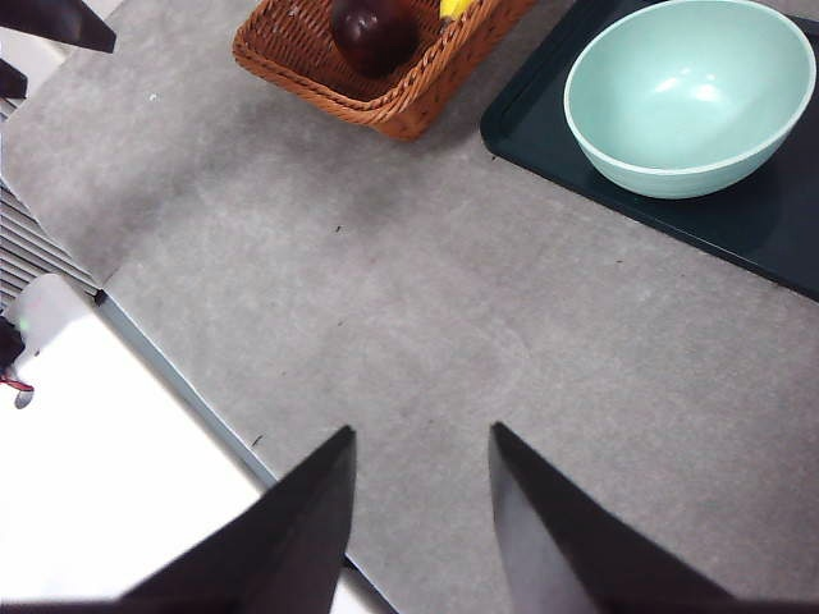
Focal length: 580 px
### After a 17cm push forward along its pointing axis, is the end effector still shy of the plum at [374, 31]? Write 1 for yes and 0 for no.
1

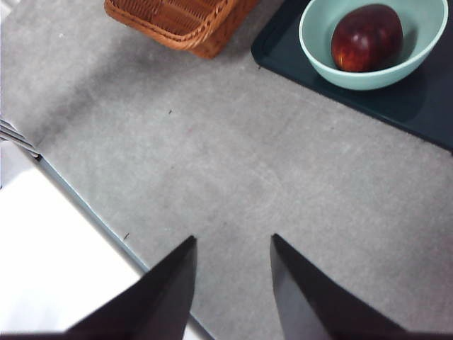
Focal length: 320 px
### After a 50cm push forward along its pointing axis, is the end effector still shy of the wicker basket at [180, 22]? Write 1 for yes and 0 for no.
0

